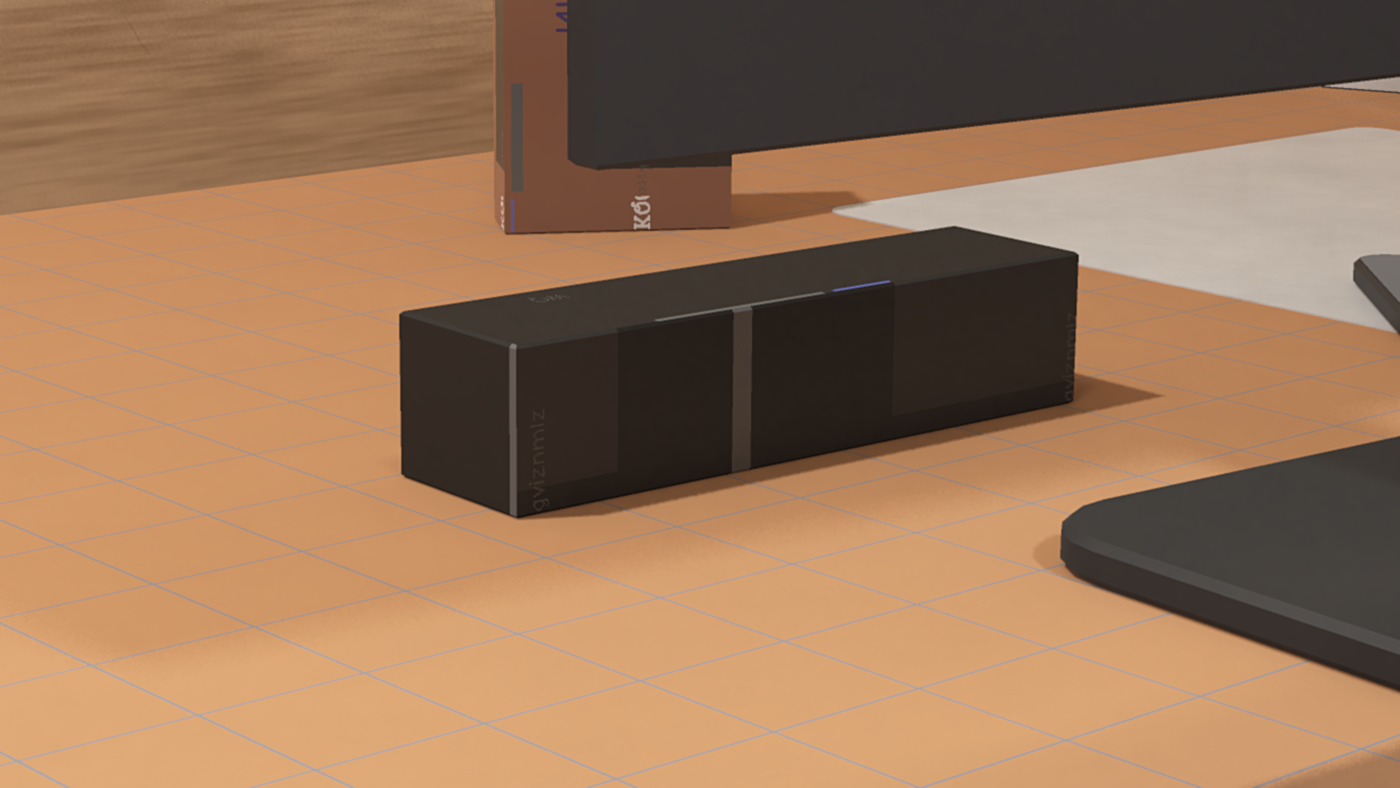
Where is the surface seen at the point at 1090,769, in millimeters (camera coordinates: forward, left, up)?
(575, -70, -67)

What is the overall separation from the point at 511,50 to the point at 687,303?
300mm

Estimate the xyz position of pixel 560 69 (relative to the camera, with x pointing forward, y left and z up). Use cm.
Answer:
(104.9, 4.6, 10.6)

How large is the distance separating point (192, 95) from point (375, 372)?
1.553 ft

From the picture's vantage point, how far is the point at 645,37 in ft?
1.656

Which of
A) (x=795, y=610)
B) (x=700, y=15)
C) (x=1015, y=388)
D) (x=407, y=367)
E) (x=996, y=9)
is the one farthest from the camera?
(x=1015, y=388)

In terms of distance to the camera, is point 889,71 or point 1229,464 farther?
point 1229,464

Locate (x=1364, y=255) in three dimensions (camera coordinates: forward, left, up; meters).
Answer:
(1.036, -0.215, 0.045)

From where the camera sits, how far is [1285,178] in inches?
46.28

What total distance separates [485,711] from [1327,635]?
0.545ft

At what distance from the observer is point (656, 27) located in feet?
1.659

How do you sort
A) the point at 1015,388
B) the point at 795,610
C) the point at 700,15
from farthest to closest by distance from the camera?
1. the point at 1015,388
2. the point at 795,610
3. the point at 700,15

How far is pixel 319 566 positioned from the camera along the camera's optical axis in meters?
0.692

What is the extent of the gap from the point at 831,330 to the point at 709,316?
0.130 feet

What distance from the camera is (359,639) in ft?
2.112

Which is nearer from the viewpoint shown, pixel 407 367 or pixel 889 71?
pixel 889 71

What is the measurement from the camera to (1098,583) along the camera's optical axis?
26.83 inches

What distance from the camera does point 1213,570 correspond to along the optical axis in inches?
26.01

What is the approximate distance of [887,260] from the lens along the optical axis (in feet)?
2.681

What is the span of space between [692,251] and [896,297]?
0.249m

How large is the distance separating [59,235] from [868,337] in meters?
0.366

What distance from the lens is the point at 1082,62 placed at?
0.563m
